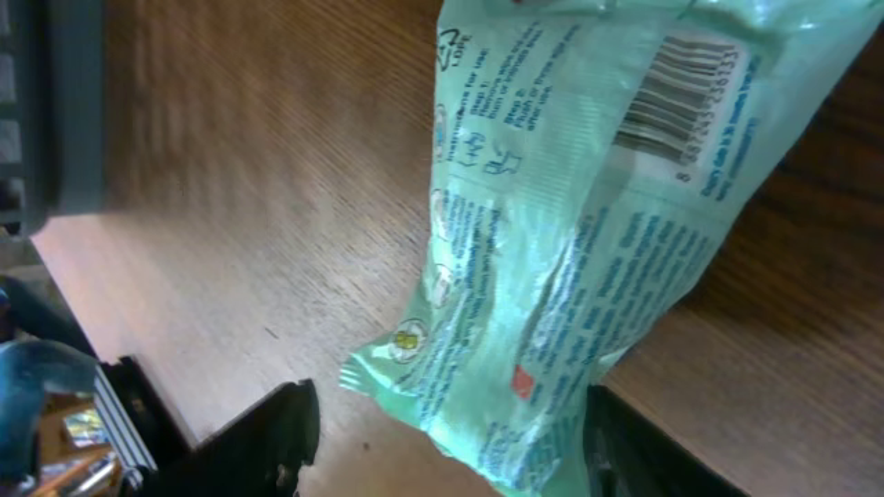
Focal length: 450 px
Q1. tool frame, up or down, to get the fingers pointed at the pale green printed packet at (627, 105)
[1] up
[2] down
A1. 1

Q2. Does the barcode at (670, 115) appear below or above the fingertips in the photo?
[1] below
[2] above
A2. 2

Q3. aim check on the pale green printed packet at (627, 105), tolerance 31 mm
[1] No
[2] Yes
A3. 1

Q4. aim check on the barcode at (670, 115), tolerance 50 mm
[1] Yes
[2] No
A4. 2

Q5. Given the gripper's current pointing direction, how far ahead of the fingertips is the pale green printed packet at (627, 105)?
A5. 0.6 cm

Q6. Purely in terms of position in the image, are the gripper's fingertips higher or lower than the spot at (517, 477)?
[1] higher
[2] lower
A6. 1

